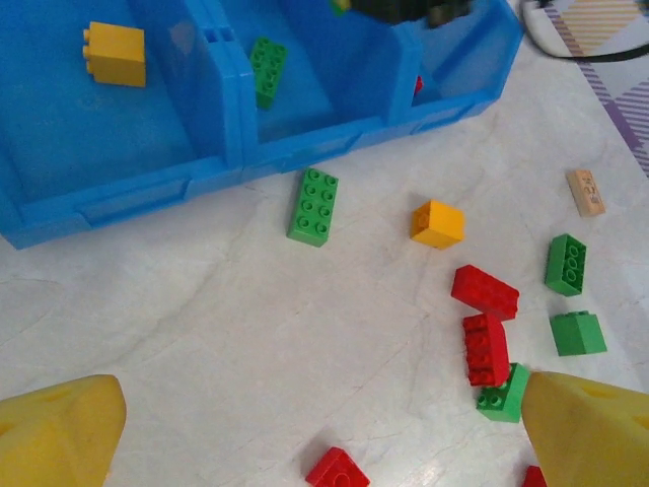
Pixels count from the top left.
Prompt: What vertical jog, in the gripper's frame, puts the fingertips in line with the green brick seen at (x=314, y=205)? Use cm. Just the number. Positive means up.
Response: -4.9

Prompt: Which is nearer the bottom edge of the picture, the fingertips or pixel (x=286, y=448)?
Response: Pixel (x=286, y=448).

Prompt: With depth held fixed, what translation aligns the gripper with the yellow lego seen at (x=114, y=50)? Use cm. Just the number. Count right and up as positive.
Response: [-15.9, +7.4]

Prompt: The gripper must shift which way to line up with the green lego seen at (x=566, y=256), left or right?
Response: right

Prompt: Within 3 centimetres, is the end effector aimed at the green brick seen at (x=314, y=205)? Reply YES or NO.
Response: NO.

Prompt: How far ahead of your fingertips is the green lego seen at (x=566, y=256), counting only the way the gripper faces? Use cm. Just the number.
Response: 32.6

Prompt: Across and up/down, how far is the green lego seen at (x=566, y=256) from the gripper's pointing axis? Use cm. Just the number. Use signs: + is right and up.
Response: [+27.9, -13.4]

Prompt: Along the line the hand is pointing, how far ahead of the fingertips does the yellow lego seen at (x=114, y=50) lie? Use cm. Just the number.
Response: 27.4

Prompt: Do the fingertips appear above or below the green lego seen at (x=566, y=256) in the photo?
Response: Below.

